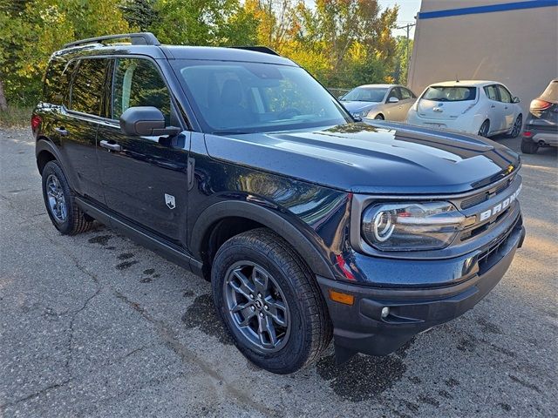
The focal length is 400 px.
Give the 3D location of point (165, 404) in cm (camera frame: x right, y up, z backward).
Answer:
(-60, -104, -210)

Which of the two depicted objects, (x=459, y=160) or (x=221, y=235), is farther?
(x=221, y=235)

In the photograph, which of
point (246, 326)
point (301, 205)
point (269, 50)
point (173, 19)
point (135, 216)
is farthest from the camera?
point (173, 19)

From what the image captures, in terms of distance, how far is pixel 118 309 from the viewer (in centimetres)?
296

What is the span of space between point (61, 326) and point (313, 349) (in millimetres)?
1816

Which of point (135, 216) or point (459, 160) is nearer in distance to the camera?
point (459, 160)

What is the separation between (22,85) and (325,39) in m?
25.5

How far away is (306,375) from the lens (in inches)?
91.6

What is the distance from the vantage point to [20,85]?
48.1 feet

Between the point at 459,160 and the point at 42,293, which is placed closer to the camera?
the point at 459,160

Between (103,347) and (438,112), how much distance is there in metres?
9.34

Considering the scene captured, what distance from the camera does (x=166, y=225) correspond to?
2811 millimetres

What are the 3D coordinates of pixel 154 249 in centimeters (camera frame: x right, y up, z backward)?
(-94, -31, -300)

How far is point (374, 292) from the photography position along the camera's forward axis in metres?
1.79

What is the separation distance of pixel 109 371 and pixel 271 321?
100 centimetres

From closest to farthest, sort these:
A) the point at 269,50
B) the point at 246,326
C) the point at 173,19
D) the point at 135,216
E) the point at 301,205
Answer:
the point at 301,205 < the point at 246,326 < the point at 135,216 < the point at 269,50 < the point at 173,19

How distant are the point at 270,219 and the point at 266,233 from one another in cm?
19

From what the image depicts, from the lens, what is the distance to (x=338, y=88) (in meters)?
25.7

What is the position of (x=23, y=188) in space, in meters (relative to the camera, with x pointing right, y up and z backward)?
(-4.00, 0.32, -6.18)

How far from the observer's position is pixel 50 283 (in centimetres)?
331

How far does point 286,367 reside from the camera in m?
2.21

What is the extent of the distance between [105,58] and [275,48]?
26466 mm

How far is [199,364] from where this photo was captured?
2.40 meters
